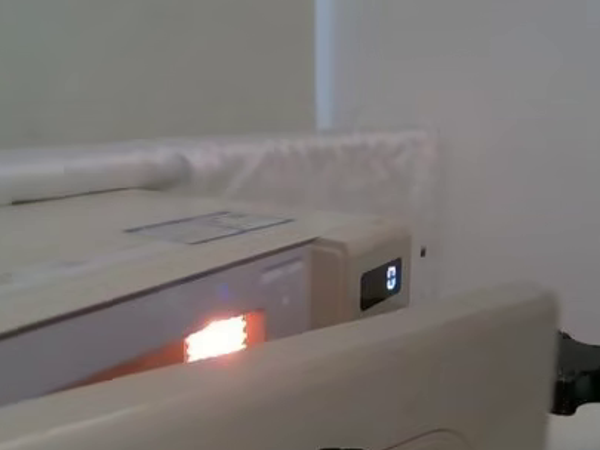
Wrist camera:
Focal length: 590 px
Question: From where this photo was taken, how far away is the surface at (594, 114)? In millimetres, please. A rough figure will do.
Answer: 879 millimeters.

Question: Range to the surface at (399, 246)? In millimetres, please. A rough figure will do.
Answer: 378 millimeters.

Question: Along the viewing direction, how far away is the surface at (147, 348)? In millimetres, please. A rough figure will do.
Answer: 248 millimeters.

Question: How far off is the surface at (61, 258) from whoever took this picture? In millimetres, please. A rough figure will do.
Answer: 289 millimeters.

